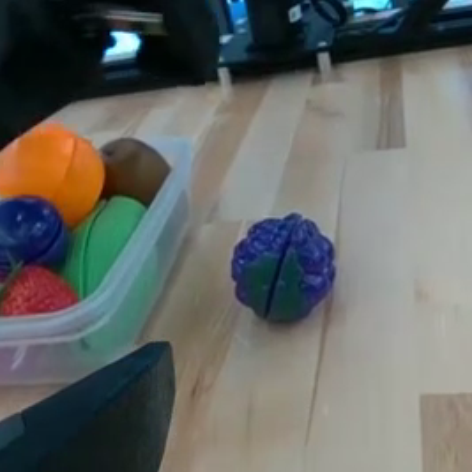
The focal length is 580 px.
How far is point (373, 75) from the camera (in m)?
0.55
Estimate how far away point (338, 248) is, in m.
0.32
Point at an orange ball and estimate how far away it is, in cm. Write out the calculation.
Position in the image: (48, 167)
Edge pixels: (40, 196), (68, 129)
Size in the image = √((68 - 40)² + (196 - 129)²) = 73 px
Actual size ≈ 3.7 cm
Depth = focal length × actual size / size in the image = 580 × 3.7 / 73 = 29.4 cm
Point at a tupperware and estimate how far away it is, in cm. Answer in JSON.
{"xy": [36, 349], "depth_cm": 24.7}
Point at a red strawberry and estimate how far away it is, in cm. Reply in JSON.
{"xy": [36, 292], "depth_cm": 23.9}
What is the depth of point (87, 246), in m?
0.28
